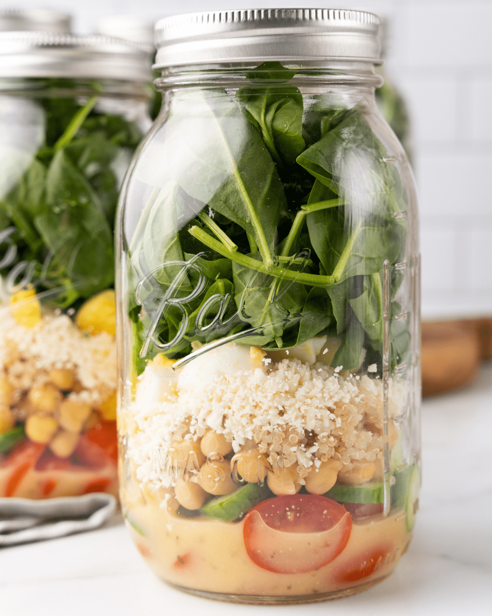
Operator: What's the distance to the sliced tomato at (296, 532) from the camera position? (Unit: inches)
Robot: It's 13.9 in away.
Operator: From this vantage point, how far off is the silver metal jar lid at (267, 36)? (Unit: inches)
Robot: 13.5 in or so.
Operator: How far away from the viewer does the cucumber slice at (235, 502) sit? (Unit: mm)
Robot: It's roughly 353 mm from the lens.
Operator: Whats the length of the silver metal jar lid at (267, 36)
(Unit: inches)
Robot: Around 2.6 in long.
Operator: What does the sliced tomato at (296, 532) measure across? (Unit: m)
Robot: About 0.033 m across.
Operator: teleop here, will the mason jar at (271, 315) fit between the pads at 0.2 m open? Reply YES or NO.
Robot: YES.
